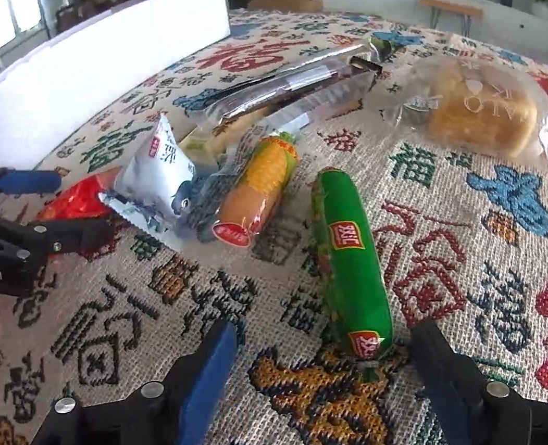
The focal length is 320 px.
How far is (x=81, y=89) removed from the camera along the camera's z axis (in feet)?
0.930

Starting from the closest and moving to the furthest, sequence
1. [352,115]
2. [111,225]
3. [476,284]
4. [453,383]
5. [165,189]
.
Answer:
[453,383], [476,284], [165,189], [111,225], [352,115]

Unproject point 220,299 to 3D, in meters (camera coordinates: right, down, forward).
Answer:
(-0.024, 0.033, 0.136)

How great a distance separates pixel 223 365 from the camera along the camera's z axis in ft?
0.312

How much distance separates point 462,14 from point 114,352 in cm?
275.6

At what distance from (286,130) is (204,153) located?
2.07 inches

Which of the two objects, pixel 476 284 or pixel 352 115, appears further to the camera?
pixel 352 115

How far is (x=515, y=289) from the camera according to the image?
0.114m

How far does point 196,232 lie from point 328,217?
7.1 centimetres

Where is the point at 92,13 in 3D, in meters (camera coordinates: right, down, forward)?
(-2.507, -2.755, 3.077)

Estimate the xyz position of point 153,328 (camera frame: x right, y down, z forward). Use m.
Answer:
(-0.055, 0.045, 0.130)

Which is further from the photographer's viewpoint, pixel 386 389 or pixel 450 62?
pixel 450 62

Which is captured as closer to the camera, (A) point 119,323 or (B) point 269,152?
(A) point 119,323

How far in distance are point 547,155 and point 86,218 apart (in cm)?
27.7

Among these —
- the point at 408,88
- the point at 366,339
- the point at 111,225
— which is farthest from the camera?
the point at 408,88

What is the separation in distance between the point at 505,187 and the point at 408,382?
5.37 inches

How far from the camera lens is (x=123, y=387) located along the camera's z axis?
11.3cm

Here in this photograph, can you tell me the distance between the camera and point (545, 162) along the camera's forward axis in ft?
0.535

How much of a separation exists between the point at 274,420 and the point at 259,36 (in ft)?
1.575

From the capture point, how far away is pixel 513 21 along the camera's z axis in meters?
1.550

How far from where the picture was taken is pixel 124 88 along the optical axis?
0.332 metres

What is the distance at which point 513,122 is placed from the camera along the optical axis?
146mm

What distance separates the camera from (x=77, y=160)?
0.823ft
